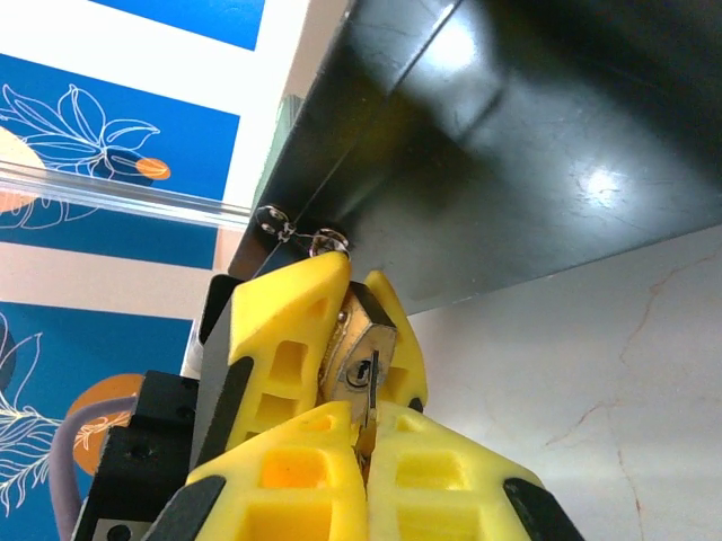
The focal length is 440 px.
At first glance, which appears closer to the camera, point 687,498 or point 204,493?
point 204,493

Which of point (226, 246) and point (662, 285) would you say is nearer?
point (662, 285)

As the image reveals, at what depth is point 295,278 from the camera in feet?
0.40

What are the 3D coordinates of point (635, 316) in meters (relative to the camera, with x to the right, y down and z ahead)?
(0.103, 0.017, 0.163)

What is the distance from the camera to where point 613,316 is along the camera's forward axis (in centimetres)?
17.3

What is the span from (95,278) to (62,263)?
6.1cm

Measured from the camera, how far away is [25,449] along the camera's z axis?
2.156ft

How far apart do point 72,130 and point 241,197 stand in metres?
0.31

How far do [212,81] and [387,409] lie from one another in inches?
26.67

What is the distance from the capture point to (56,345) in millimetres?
729

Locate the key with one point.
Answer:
(371, 404)

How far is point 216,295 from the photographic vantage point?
0.20 metres

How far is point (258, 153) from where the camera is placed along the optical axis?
78.9 cm

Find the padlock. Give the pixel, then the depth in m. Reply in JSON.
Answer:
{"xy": [359, 339], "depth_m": 0.106}

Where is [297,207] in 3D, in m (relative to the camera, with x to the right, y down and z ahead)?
(-0.021, -0.021, 0.148)

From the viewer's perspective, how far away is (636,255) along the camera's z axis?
0.548 ft

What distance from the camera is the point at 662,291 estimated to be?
155 millimetres

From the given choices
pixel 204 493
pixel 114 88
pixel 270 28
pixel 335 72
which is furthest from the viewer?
pixel 114 88
